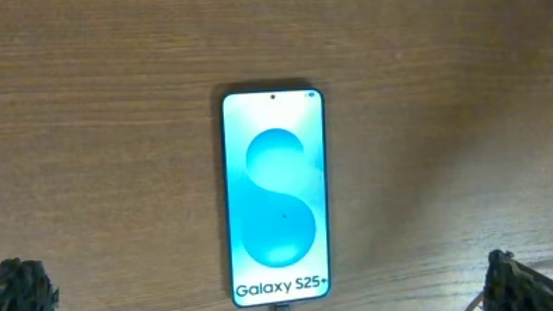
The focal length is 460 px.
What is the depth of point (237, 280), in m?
0.33
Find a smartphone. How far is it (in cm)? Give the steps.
Position in the image: (272, 120)
Endpoints: (271, 90), (281, 301)
Span in pixels = √((281 - 271)² + (301 - 90)²) = 211 px
True span ≈ 15.6 cm
Distance = focal length × true span / span in pixels = 460 × 15.6 / 211 = 34.0 cm
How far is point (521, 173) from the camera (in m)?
0.38
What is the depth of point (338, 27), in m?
0.34
